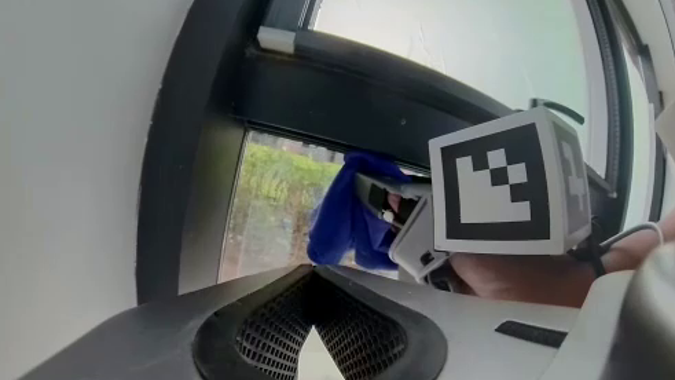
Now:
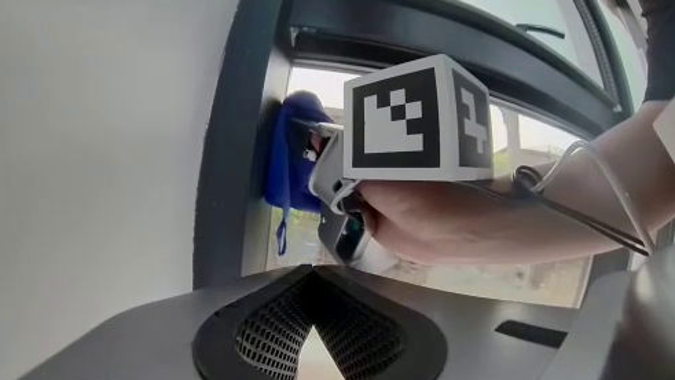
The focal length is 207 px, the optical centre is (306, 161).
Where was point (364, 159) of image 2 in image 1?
moved
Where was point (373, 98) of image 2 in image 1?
moved
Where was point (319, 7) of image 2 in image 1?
[272, 88]
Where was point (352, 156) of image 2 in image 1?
moved
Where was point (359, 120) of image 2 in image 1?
moved
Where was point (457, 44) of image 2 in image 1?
hidden
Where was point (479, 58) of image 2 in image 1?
hidden
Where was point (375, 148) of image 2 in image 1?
moved
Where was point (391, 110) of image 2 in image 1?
moved
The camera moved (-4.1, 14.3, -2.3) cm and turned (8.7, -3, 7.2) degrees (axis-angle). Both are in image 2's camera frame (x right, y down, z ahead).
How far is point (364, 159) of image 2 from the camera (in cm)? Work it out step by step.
Same point in image 1: it moved, so can't triangulate
Estimated depth ~ 11.2 cm
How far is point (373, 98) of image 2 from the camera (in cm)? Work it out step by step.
Same point in image 1: it moved, so can't triangulate
Estimated depth ~ 11.1 cm
